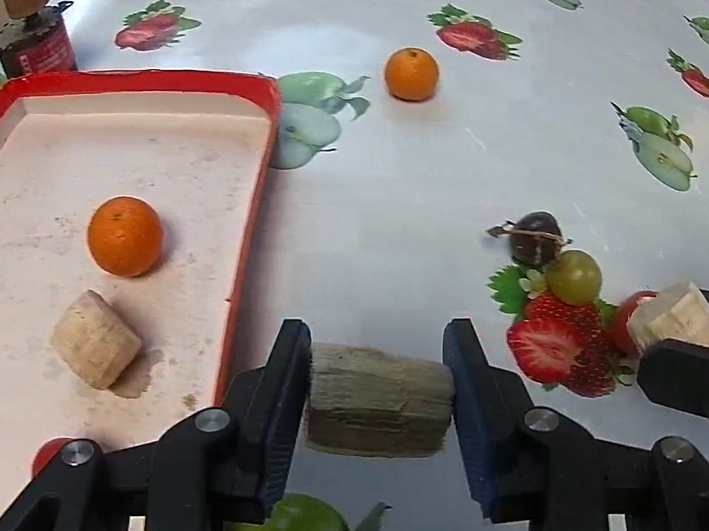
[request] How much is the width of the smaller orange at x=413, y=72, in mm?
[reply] 35 mm.
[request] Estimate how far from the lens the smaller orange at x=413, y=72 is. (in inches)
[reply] 10.9 in.
